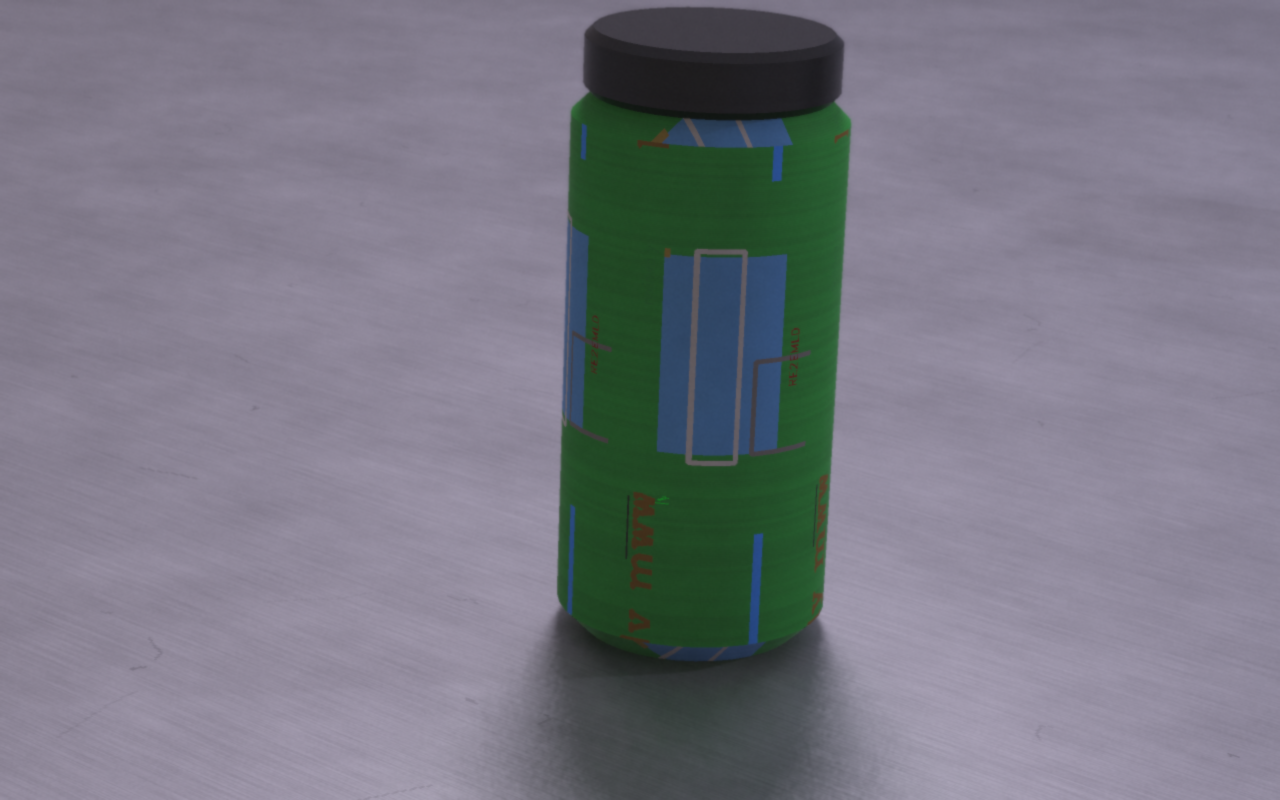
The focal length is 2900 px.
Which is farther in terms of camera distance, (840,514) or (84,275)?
(84,275)

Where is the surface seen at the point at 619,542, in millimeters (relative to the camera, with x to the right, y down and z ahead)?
(-5, 33, 665)

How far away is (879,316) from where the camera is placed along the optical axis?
0.956m

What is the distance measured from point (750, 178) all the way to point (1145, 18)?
0.912 m

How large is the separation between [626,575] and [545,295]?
310 mm

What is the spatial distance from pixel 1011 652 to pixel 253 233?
1.397ft

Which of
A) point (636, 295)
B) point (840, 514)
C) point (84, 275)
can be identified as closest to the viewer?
point (636, 295)

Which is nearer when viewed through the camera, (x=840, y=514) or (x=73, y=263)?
(x=840, y=514)

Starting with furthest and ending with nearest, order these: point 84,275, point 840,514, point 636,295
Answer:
point 84,275, point 840,514, point 636,295

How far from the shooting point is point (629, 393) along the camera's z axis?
0.653 m

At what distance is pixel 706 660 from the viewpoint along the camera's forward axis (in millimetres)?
675

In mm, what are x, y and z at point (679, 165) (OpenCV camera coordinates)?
(9, -51, 633)

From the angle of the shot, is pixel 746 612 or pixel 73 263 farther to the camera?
pixel 73 263

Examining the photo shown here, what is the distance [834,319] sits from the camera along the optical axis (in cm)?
66.5

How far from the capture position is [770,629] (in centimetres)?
67.2

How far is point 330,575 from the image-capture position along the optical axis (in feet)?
2.357

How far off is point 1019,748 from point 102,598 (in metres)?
0.224

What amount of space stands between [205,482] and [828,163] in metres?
0.221

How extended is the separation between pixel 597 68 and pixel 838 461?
0.204m

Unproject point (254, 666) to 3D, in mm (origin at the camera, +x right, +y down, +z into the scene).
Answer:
(-88, 61, 663)

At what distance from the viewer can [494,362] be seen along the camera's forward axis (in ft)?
2.927

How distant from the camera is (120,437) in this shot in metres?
0.812

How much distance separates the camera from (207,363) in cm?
88.1
